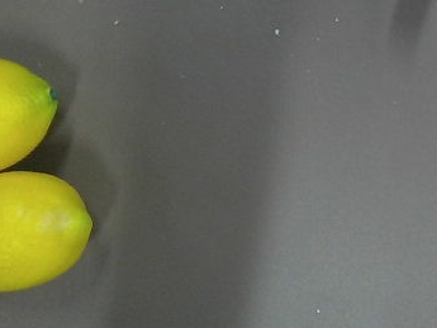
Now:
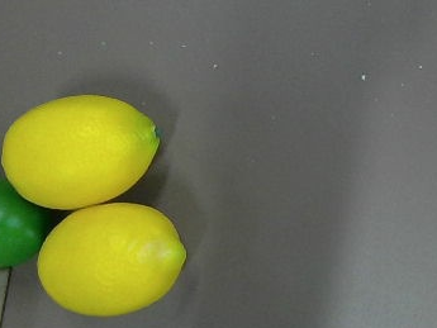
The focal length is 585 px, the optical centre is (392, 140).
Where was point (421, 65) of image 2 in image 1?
[337, 17]
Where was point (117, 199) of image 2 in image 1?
[13, 168]
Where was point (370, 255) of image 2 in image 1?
[291, 216]
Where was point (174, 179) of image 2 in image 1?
[77, 144]
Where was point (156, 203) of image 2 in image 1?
[58, 170]
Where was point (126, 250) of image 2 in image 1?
[22, 221]
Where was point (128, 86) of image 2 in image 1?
[20, 46]
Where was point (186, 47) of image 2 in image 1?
[83, 2]
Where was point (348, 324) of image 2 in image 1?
[272, 287]
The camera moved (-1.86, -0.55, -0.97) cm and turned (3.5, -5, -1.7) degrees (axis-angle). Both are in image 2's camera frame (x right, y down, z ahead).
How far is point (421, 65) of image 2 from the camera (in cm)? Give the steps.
Same point in image 1: (337, 17)
Lens distortion: small
With the camera's turn undone = (337, 17) rotated by (-3.5, 5, 1.7) degrees = (392, 54)
Shift in x = 392 - 421 = -29 px
Pixels from centre = 392 - 392 = 0 px
Depth = (focal length * move right - pixels from centre * move ahead) / shift = (585 * (-1.86) - 0 * (-0.97)) / (-29) = (-1088.1 - 0) / (-29) = -1088.1 / (-29) = 37.5 cm
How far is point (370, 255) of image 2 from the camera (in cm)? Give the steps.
Same point in image 1: (291, 216)
Lens distortion: small
With the camera's turn undone = (291, 216) rotated by (-3.5, 5, 1.7) degrees = (339, 249)
Shift in x = 339 - 370 = -31 px
Pixels from centre = 339 - 392 = -53 px
Depth = (focal length * move right - pixels from centre * move ahead) / shift = (585 * (-1.86) - (-53) * (-0.97)) / (-31) = (-1088.1 - 51.41) / (-31) = -1139.51 / (-31) = 36.8 cm
